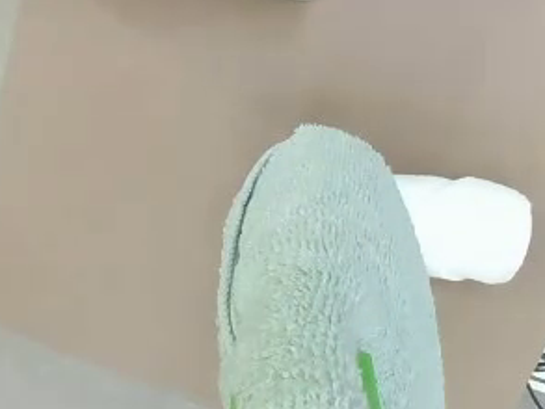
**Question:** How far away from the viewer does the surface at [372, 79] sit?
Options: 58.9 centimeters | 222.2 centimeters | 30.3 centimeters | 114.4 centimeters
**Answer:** 58.9 centimeters

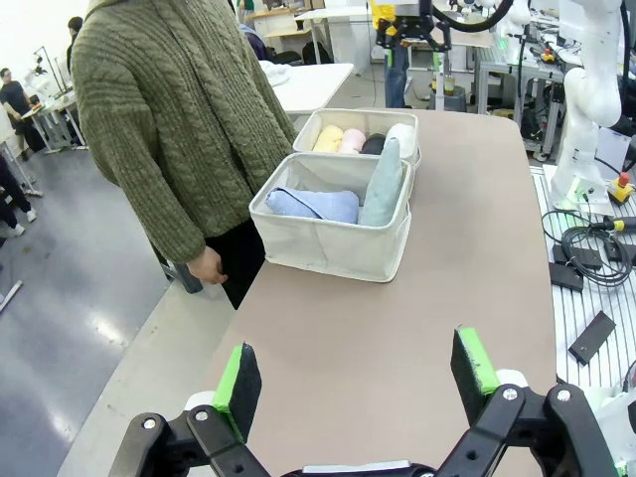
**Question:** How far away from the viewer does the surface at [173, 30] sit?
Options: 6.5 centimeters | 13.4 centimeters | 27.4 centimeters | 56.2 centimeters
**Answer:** 56.2 centimeters

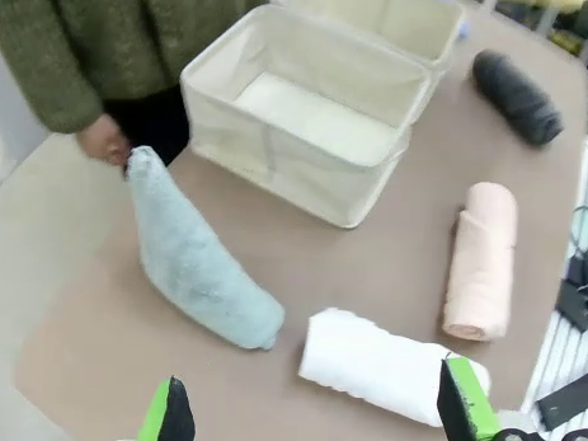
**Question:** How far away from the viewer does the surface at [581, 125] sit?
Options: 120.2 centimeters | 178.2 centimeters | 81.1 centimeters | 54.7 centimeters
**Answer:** 81.1 centimeters

